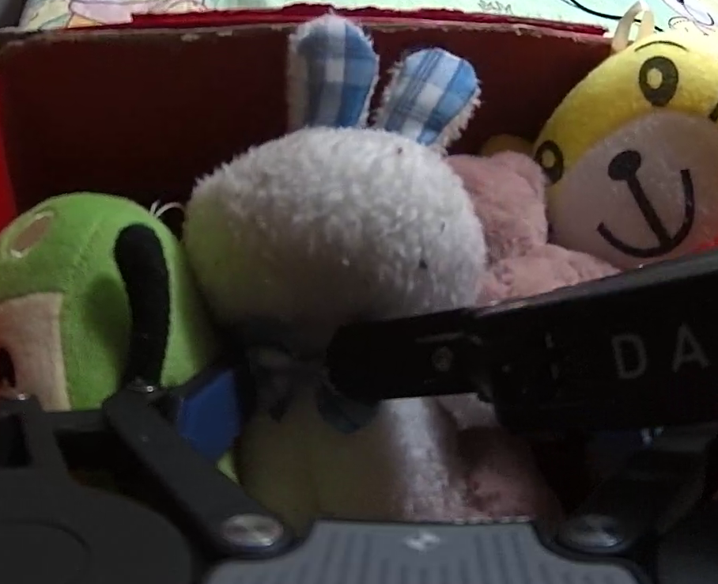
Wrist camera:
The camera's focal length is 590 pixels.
What is the depth value of the green plush at pixel [69, 291]? 119 mm
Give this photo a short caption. Plush toys in a box
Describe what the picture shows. A black gripper is in front of a white plush with blue checked ears, with green, pink and yellow soft toys around it in a red box.
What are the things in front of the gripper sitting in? They're sitting in an open box with a dark red inside.
